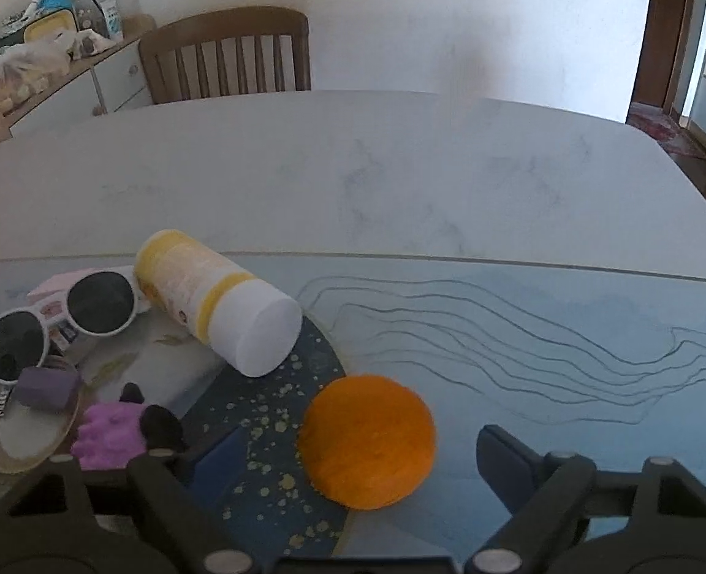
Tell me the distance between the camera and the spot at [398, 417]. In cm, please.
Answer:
about 15.7 cm
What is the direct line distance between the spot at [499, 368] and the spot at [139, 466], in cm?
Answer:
about 18.8 cm
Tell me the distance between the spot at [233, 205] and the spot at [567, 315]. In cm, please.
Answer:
about 25.5 cm
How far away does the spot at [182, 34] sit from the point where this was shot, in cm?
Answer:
about 96.9 cm
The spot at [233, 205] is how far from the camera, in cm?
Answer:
about 34.8 cm
